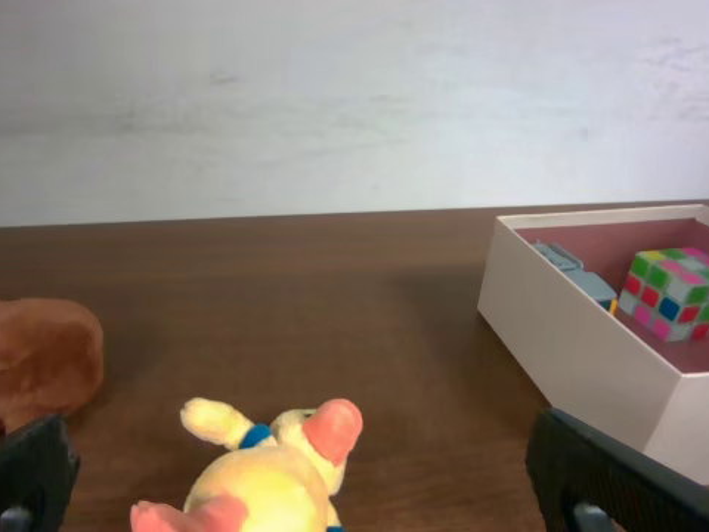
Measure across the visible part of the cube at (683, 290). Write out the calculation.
Physical size ≈ 8.1 cm
Endpoints: (660, 336), (703, 252)
Size in the image = √((703 − 660)² + (336 − 252)²) = 94 px
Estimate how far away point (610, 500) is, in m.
0.071
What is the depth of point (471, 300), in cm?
44.7
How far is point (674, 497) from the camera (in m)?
0.061
